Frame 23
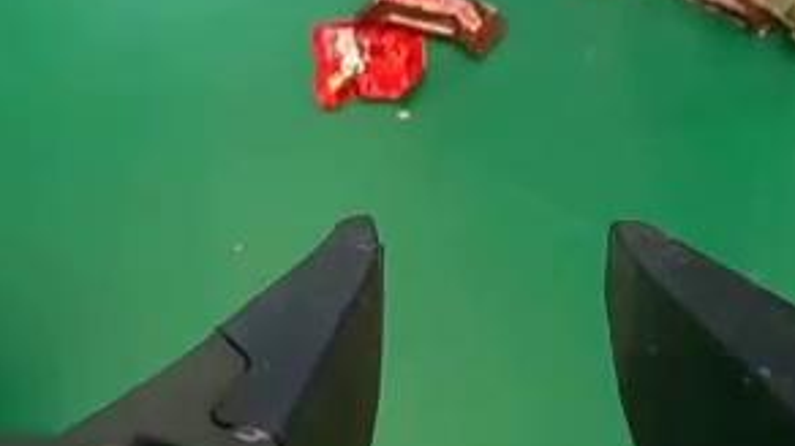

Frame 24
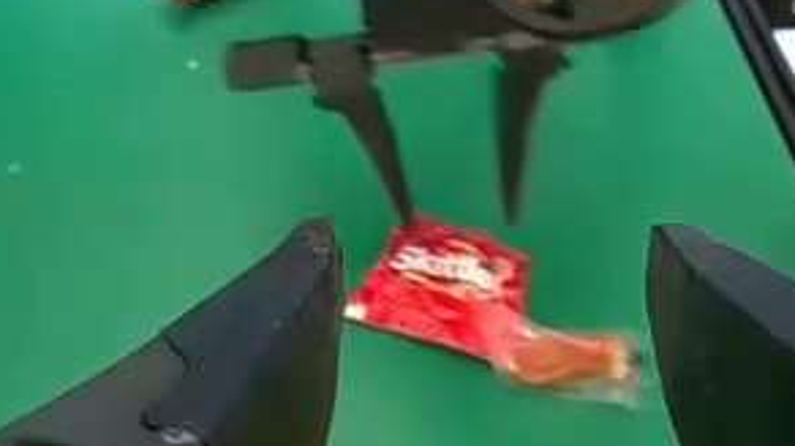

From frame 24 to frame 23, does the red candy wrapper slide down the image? No.
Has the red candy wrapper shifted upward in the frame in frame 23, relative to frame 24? Yes.
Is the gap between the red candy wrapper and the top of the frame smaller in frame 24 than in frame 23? No.
